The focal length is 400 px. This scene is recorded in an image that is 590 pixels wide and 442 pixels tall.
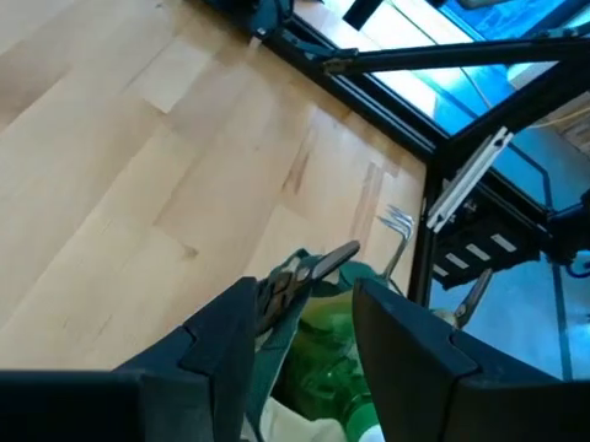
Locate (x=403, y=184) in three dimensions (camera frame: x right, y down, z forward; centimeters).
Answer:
(14.7, -4.9, 55.5)

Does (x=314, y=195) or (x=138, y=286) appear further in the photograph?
(x=314, y=195)

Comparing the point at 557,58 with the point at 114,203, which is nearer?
the point at 114,203

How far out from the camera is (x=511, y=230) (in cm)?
63.4

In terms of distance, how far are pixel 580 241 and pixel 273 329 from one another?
0.602m

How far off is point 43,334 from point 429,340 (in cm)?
28.7

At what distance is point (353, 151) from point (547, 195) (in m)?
2.739

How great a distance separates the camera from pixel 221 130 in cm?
42.9

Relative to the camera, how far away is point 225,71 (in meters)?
0.469

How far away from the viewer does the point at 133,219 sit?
33.6 cm

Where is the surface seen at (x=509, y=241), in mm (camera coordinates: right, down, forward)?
(335, 32, 647)

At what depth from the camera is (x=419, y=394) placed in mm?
70

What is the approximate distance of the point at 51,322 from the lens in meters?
0.272

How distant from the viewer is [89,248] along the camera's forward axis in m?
0.307

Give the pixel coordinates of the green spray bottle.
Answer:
(327, 367)

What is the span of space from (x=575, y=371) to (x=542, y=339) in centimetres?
23.7

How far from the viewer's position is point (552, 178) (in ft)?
9.517

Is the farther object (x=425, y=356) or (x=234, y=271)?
(x=234, y=271)
